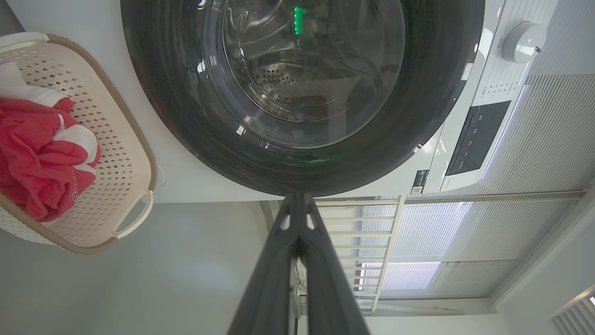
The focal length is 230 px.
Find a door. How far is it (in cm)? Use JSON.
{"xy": [298, 163], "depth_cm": 41.1}
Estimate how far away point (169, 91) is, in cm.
34.2
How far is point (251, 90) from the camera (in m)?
0.407
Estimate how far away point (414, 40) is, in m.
0.297
